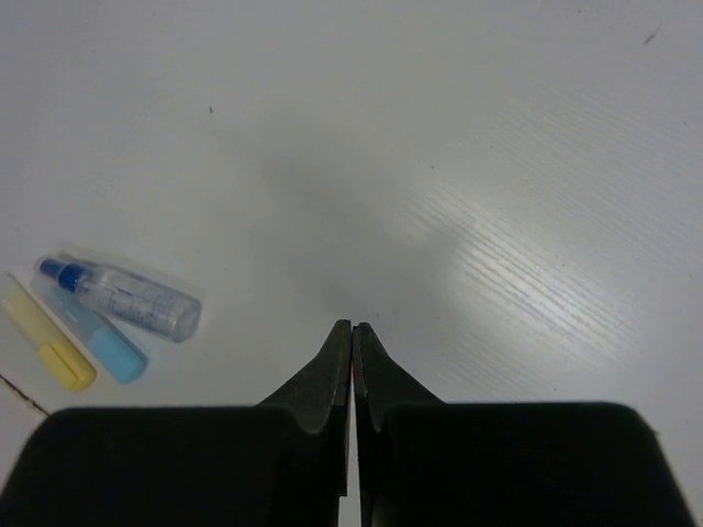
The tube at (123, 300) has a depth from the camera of 31.1 centimeters.
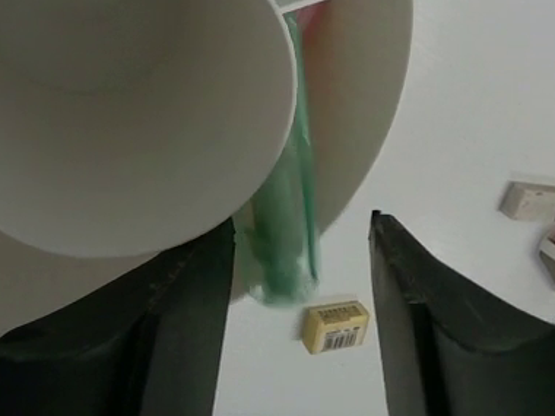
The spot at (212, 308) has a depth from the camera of 12.0 centimeters.
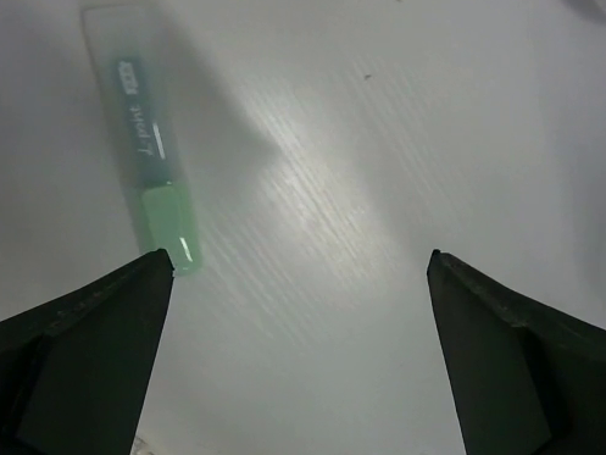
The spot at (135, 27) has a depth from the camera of 19.3 centimeters.
